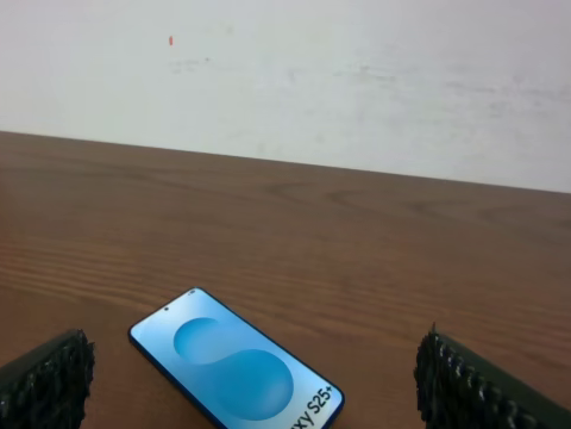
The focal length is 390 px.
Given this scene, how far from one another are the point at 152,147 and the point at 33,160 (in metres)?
0.178

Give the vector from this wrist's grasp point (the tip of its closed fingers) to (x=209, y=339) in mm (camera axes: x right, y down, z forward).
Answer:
(-52, 63, 203)

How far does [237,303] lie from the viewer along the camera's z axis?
1.136 ft

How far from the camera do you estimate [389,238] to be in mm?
461

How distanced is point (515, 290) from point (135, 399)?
36.9 centimetres

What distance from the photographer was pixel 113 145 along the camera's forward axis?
24.60 inches

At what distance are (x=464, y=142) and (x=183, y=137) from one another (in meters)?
0.434

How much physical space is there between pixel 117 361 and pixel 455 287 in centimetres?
31.9

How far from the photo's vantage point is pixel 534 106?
564 millimetres

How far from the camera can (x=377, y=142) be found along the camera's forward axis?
60.1 centimetres

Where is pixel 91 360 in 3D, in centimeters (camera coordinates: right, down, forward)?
(-4.9, 3.7, 9.3)

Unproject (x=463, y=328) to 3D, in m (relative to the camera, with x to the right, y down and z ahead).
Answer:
(0.155, 0.100, 0.349)

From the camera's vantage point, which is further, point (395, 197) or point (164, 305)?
point (395, 197)

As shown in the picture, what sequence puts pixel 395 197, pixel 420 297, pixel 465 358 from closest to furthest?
pixel 465 358 → pixel 420 297 → pixel 395 197

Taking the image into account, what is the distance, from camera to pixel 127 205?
0.468 meters

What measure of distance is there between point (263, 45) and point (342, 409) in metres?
0.468

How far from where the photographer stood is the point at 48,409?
2.98 inches

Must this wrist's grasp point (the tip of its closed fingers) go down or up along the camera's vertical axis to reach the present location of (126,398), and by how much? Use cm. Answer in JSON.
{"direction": "down", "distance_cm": 9.2}

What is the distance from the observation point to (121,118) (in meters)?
0.611

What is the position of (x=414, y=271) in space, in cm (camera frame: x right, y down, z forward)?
(13.4, 5.9, 41.4)

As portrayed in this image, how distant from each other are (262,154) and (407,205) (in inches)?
9.29

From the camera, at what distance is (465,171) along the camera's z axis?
0.617 metres

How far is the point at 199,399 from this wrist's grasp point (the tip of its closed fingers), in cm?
18.9

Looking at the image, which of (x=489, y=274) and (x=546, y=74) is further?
(x=546, y=74)

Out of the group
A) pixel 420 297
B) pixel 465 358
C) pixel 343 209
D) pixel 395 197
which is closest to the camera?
pixel 465 358

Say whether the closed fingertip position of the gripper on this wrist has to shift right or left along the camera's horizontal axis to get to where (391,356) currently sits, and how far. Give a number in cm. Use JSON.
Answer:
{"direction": "right", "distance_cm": 9.2}
